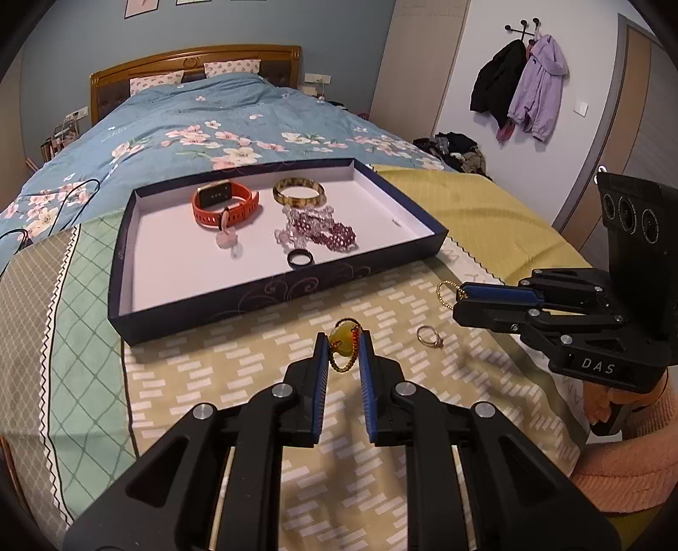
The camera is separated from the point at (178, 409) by 0.115 meters.
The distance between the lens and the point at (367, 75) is 2.060 meters.
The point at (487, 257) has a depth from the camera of 0.286 meters.
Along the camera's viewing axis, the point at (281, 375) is 0.149 meters out.
